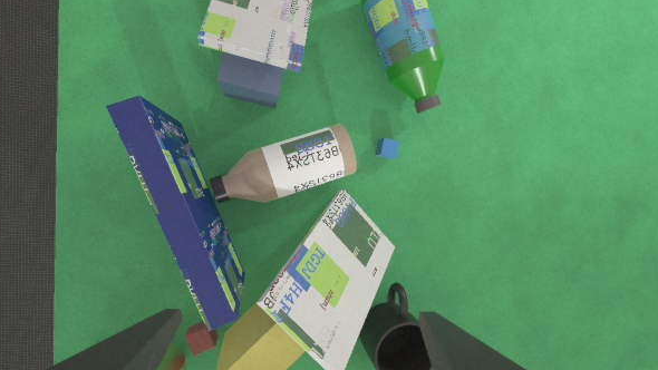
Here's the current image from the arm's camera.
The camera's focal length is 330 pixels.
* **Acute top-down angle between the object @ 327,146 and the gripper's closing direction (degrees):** 18
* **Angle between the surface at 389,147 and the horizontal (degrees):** 0
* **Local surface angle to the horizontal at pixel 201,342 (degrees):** 0
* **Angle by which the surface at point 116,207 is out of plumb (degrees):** 90
